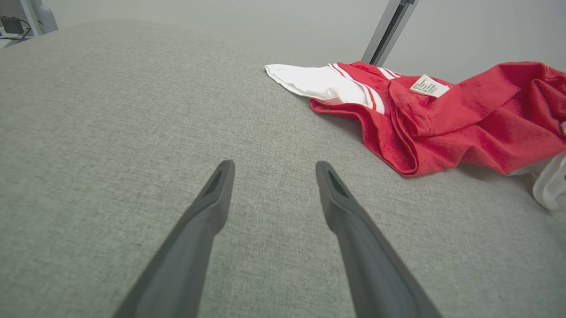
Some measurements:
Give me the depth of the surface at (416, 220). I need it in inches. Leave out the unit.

6.2

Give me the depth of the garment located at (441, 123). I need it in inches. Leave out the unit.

7.8

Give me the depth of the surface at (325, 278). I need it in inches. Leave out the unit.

4.7

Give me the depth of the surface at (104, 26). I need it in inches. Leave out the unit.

10.9

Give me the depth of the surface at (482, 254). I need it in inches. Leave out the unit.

5.9

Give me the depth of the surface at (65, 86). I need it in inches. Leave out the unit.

7.1

